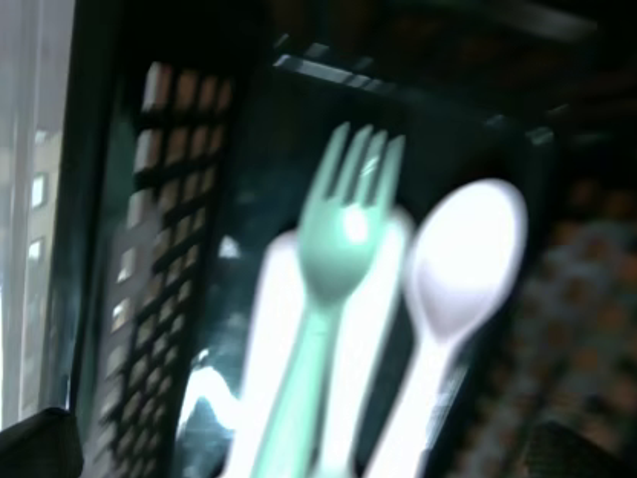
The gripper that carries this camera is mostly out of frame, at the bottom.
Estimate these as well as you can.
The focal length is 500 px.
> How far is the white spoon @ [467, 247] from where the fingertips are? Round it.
0.09 metres
